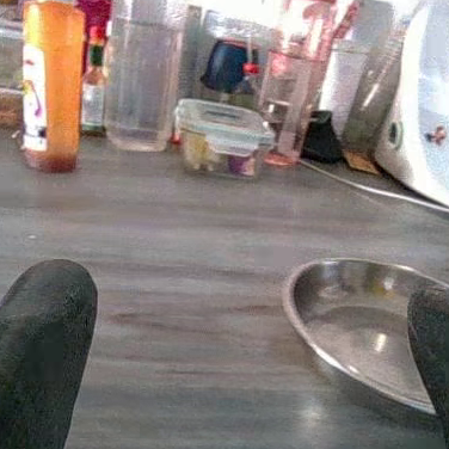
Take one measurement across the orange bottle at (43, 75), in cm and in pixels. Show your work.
Physical size ≈ 5.1 cm
Edges: (22, 75), (81, 76)
Apparent size = √((81 − 22)² + (76 − 75)²) = 59 px
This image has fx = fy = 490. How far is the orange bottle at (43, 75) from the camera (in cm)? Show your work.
Depth = focal length × physical size ÷ apparent size = 490 × 5.1 ÷ 59 = 42.4 cm
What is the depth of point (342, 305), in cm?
32.1
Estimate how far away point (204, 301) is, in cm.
31.9
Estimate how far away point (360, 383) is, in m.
0.234
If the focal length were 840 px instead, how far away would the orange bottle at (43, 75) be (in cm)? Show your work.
Depth = focal length × physical size ÷ apparent size = 840 × 5.1 ÷ 59 = 72.6 cm
